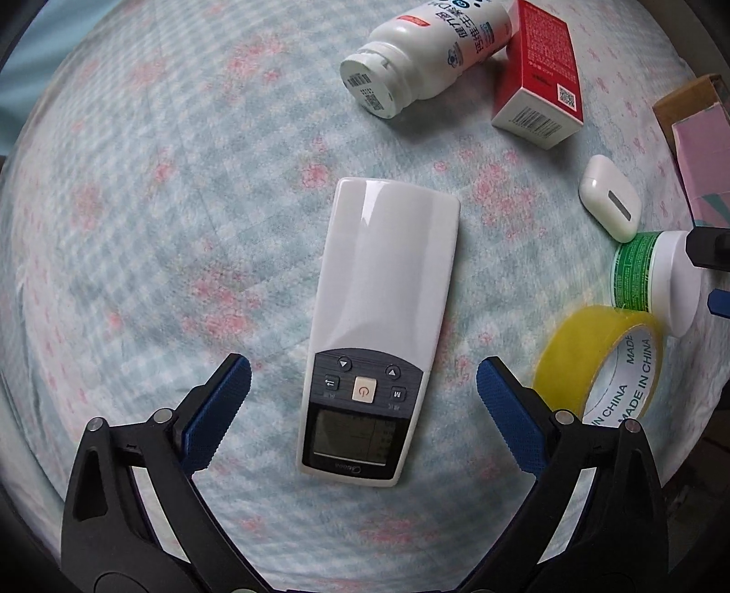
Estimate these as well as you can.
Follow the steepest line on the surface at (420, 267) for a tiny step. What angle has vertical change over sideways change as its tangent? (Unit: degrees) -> Approx. 3 degrees.
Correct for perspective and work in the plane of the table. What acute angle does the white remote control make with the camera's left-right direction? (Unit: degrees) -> Approx. 80 degrees.
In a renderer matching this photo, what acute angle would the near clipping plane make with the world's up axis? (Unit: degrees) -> Approx. 85 degrees.
